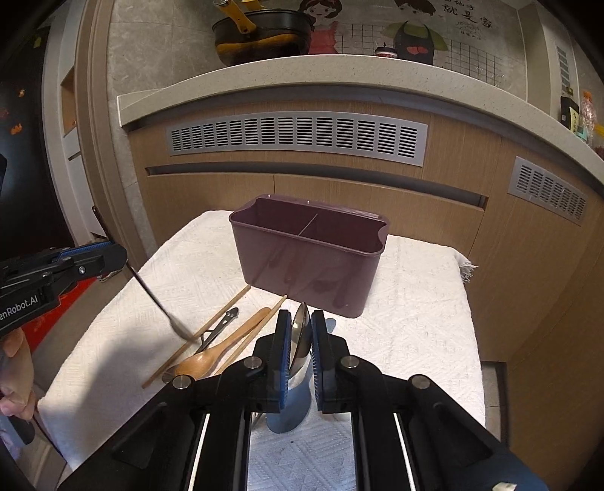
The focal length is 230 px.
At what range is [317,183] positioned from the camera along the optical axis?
1.462 ft

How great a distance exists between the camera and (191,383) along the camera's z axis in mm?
67

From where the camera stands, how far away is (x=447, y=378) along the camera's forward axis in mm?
201

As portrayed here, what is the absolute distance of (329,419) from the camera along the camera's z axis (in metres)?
0.184

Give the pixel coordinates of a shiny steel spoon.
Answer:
(300, 332)

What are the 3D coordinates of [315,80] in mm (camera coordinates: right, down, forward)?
(25, -293, 306)

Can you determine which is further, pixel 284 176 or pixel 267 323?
pixel 284 176

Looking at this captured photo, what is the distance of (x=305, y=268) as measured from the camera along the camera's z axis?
267 mm

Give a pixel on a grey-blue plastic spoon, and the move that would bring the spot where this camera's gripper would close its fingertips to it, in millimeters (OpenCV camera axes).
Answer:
(291,408), offset (-10, 107, 57)

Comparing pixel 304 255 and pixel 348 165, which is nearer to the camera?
pixel 304 255

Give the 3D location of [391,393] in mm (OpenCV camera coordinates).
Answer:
(30, 45, 62)

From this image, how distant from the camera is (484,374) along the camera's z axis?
603mm

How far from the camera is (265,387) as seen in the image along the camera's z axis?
0.072 m

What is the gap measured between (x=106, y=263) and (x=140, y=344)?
0.185 m

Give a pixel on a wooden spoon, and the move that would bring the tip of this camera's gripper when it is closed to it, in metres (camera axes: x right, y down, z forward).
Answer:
(223, 349), offset (-0.089, 0.069, 0.109)

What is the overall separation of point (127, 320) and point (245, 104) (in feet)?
1.454

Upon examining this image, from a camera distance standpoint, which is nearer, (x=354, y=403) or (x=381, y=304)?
(x=354, y=403)

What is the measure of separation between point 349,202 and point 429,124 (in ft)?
0.723

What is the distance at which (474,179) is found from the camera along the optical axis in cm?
32.6

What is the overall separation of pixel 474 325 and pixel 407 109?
0.581 m
